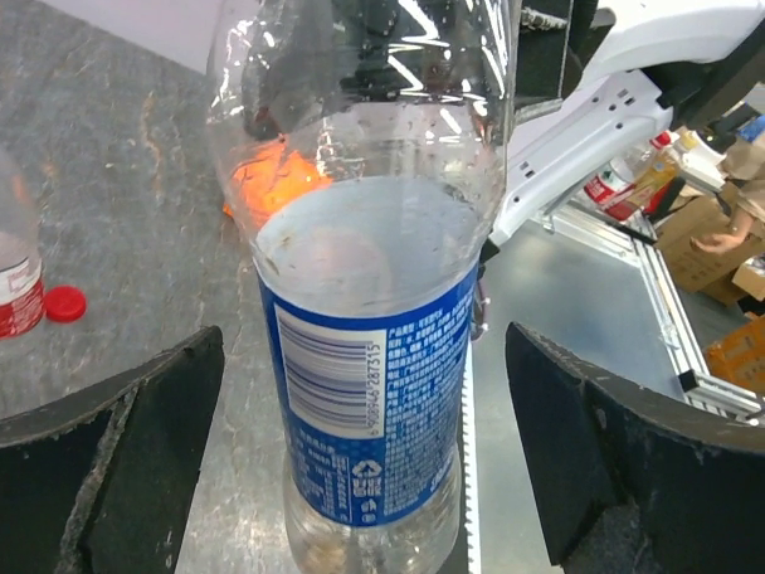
After mirroring the image left-to-right, would the red cap at pixel (64, 302) sit to the right or left of the blue-labelled bottle at pixel (360, 107)?
Right
If x increases rightward in the image, is the image x of the red cap at pixel (64, 302) minus the image x of the blue-labelled bottle at pixel (360, 107) negative or positive?
Negative
If the photo were a map with north at the top, would the blue-labelled bottle at pixel (360, 107) be south of the red cap at pixel (64, 302)?
No
